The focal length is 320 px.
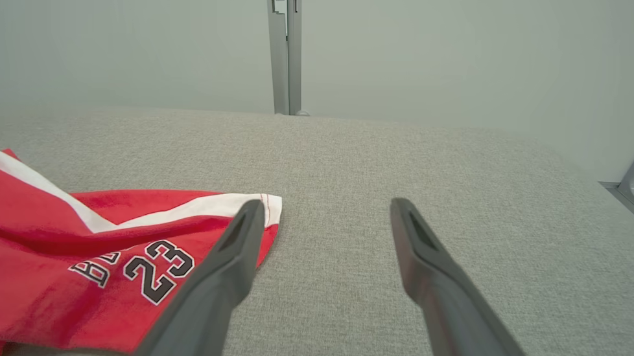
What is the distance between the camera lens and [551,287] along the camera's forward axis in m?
0.22

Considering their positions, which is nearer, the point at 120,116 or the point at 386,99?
the point at 120,116

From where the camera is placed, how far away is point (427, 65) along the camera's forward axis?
716 mm

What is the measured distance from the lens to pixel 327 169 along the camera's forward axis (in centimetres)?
32.6

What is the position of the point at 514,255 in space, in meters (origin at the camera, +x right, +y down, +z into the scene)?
(0.151, 0.059, 0.242)

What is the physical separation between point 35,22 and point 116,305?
2.794 feet

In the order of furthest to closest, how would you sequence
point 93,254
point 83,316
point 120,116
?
point 120,116, point 93,254, point 83,316

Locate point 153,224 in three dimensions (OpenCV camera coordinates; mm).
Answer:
(-115, 33, 224)

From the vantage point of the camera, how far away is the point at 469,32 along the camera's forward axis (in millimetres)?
675

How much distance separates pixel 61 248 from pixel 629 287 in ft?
1.31

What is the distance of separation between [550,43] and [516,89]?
110mm

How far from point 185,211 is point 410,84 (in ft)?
2.09

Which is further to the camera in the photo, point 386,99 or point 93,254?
point 386,99

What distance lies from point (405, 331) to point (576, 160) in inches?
35.68

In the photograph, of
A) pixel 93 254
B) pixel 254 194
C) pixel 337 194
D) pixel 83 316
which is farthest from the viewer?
pixel 337 194

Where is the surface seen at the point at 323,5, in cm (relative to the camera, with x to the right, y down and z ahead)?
(1.3, -36.0, 66.4)

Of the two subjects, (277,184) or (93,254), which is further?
(277,184)

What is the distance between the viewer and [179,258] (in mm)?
201

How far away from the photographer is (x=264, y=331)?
0.19m

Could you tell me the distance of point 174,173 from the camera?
30.8cm

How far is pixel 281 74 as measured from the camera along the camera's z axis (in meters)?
0.74

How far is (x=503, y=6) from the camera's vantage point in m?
0.64

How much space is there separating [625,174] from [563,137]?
24.3 centimetres
